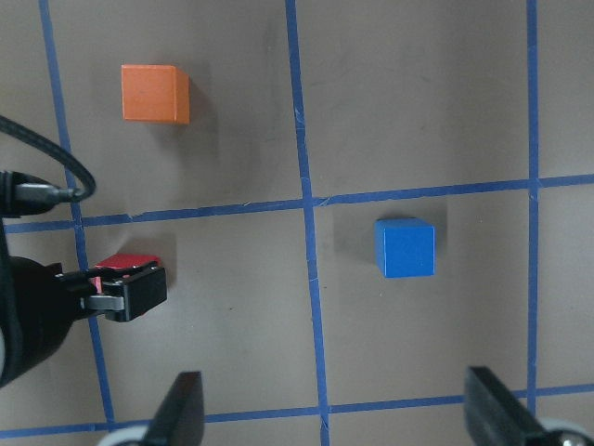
* **lateral correction for the orange block at (155, 90):** left
* **Euclidean distance to the blue block at (405, 241) from fingertips:** 10.6 in
* **Camera frame vertical offset sign from the tool axis for the orange block at (155, 90):** up
* **the orange block at (155, 90) forward distance from tips along the gripper's pointing direction:** 9.7 in
